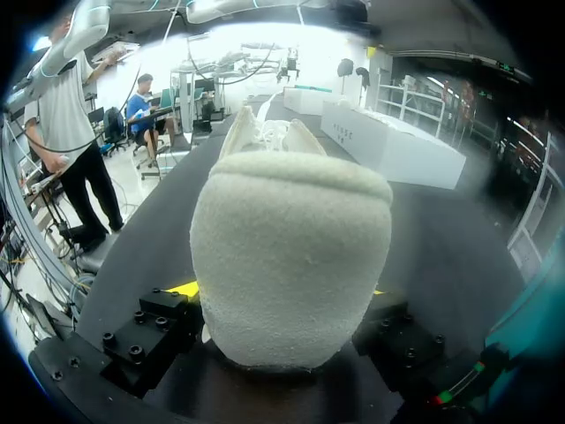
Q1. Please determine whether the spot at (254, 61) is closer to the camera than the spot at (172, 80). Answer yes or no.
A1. No

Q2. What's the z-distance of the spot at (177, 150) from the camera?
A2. 163 centimetres

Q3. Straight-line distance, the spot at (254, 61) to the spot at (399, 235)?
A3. 250 centimetres

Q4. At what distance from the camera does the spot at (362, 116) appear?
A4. 31 centimetres

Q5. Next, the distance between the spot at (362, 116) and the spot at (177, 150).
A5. 182 centimetres

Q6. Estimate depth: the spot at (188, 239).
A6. 17 centimetres

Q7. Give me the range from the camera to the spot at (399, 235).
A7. 19 centimetres

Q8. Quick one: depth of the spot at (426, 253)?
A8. 16 centimetres

